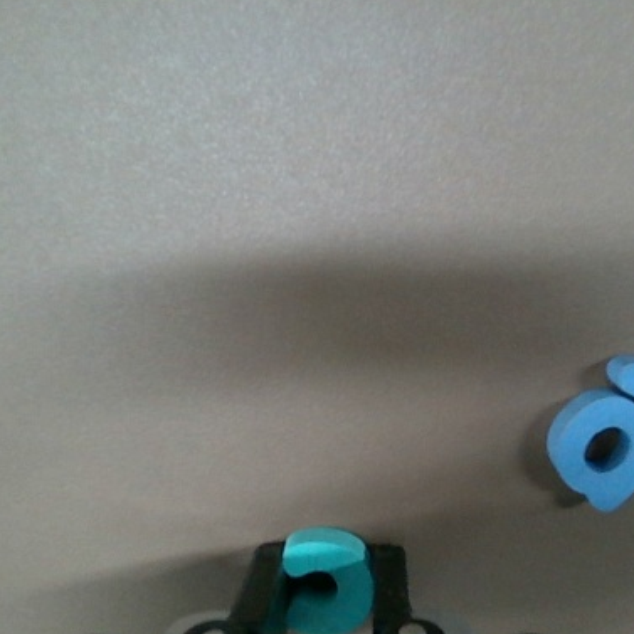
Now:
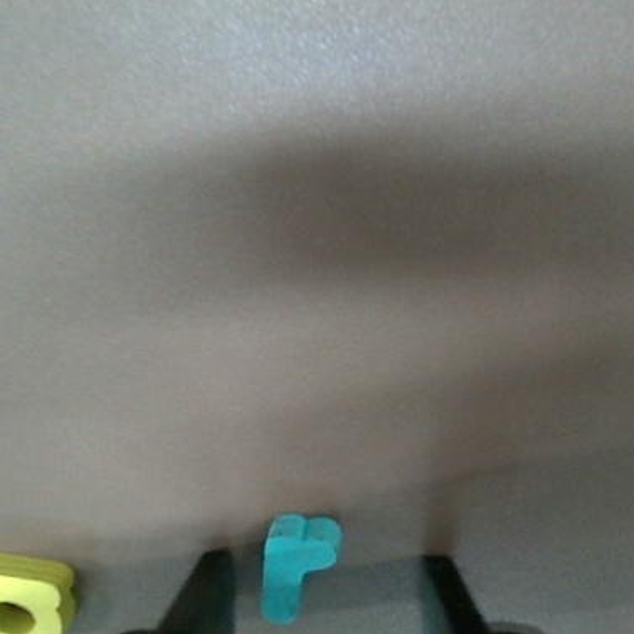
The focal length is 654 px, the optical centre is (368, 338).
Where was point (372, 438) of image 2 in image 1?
out of view
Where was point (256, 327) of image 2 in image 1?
out of view
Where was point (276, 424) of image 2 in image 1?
out of view
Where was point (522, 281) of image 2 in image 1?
[102, 578]
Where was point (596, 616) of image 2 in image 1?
out of view
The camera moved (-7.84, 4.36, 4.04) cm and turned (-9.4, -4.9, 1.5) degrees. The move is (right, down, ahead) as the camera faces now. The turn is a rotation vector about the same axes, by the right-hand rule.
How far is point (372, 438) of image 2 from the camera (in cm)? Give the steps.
Same point in image 1: out of view, so can't triangulate
Depth by eye ≈ 13.9 cm
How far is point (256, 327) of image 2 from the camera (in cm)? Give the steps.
Same point in image 1: out of view, so can't triangulate
Depth by eye ≈ 13.2 cm
